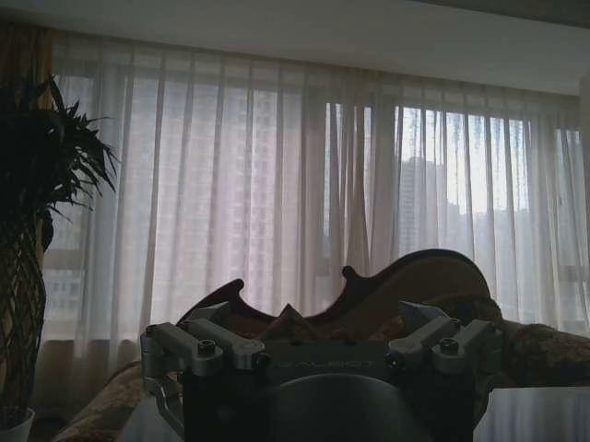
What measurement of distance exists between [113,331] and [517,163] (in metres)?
3.056

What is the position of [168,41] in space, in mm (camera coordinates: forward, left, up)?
(2174, 772, 1108)

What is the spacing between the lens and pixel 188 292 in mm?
2242

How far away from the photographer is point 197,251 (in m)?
2.273

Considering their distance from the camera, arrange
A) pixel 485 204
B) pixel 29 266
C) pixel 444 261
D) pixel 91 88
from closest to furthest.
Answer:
pixel 29 266 → pixel 444 261 → pixel 91 88 → pixel 485 204

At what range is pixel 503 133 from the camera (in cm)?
275.5

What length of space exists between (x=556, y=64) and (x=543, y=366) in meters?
1.837

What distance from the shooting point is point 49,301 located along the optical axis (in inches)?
83.37

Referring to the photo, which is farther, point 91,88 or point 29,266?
point 91,88

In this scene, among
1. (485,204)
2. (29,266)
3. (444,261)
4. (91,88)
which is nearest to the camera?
(29,266)

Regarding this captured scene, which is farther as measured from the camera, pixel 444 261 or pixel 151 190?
pixel 151 190

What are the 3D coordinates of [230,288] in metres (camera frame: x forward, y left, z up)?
(1.711, 0.311, -0.302)

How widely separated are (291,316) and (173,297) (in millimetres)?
1036

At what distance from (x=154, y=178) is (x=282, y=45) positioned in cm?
112.8

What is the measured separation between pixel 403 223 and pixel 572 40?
1.372 metres

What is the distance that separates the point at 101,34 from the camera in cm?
213.9

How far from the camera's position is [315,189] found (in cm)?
244.6

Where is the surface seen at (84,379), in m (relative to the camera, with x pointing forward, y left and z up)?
(2.109, 1.245, -0.914)

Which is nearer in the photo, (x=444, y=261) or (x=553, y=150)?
(x=444, y=261)

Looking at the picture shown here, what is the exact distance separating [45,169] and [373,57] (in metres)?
1.877

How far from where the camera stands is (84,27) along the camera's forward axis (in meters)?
2.054

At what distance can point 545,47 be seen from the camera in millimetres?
2008

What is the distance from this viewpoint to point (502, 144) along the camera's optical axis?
274.4cm
